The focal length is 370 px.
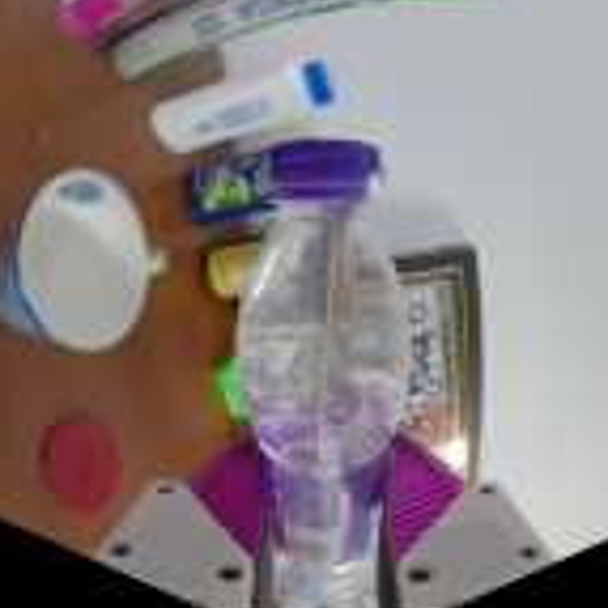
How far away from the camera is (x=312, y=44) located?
487 mm

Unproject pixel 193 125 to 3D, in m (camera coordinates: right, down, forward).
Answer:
(-0.125, -0.195, 0.364)

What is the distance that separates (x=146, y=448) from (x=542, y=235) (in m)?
0.595

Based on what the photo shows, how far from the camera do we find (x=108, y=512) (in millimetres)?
258

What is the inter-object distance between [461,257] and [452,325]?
0.335 feet

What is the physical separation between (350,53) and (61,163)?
1.476 feet

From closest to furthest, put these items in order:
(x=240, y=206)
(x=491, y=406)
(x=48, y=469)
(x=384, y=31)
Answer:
(x=48, y=469)
(x=240, y=206)
(x=384, y=31)
(x=491, y=406)

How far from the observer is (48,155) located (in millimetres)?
232

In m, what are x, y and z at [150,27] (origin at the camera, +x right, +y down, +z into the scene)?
(-0.158, -0.268, 0.265)

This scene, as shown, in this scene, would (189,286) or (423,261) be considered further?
(423,261)

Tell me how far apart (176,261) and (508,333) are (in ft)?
1.628

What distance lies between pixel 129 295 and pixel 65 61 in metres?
0.242

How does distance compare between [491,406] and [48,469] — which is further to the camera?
[491,406]

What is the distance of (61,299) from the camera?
0.188 meters

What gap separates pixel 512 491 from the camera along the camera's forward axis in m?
0.600

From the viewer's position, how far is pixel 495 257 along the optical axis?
50.5cm

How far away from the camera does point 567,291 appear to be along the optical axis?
0.484 metres

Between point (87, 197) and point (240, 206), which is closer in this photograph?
point (87, 197)

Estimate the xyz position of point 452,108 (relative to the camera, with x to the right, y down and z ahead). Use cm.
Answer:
(21.7, -28.9, 46.2)

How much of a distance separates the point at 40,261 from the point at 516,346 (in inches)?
24.40

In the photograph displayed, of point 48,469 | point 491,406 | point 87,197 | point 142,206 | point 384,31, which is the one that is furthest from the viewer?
point 491,406

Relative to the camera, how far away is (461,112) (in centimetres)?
46.1

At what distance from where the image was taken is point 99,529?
9.49 inches
